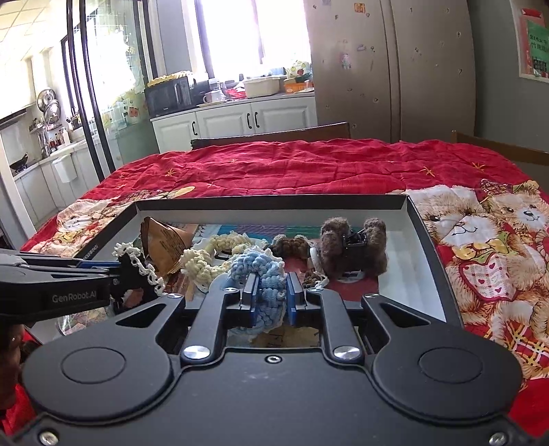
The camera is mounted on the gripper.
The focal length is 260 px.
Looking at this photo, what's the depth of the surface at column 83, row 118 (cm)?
131.0 centimeters, roughly.
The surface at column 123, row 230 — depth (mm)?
Depth: 270 millimeters.
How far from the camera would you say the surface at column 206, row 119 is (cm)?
Roughly 174.3 centimeters from the viewpoint.
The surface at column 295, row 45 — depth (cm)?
About 170.8 centimeters.
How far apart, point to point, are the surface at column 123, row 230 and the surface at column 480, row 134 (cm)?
~159.3 centimeters
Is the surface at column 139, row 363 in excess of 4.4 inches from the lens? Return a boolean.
false
